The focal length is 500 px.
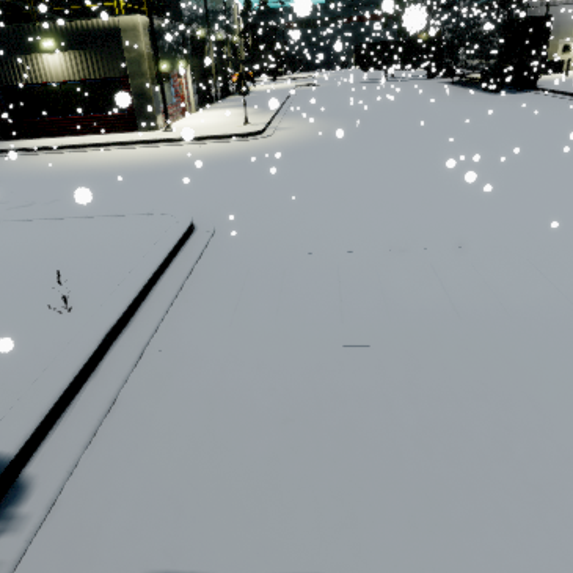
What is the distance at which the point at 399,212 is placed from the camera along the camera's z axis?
10186mm

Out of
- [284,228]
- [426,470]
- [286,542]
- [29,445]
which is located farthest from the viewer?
[284,228]

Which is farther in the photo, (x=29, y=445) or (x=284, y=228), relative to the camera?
(x=284, y=228)

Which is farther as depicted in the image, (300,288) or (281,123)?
(281,123)

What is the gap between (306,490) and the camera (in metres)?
3.78

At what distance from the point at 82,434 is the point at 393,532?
2.77 meters

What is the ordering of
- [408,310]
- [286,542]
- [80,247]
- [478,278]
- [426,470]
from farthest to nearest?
[80,247] > [478,278] > [408,310] > [426,470] > [286,542]

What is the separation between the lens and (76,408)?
15.6 feet

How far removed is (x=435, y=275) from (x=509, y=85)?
1314 inches

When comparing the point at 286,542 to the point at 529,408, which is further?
the point at 529,408

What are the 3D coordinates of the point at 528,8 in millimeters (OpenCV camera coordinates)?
(19839, -22785, 42118)

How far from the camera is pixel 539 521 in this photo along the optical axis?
3.41 meters

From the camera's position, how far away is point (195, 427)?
453 cm

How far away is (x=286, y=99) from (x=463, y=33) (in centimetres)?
1372

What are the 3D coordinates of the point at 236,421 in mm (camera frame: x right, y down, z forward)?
(-464, 1244, 4573)

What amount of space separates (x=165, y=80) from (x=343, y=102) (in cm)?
1203

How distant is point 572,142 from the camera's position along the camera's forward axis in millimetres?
15646

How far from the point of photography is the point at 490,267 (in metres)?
7.39

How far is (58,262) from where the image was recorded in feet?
26.4

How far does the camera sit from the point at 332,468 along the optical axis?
13.0 ft

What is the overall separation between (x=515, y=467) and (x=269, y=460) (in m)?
1.93

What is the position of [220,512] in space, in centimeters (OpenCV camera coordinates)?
(-49, 167, 365)

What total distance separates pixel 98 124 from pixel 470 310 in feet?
75.6
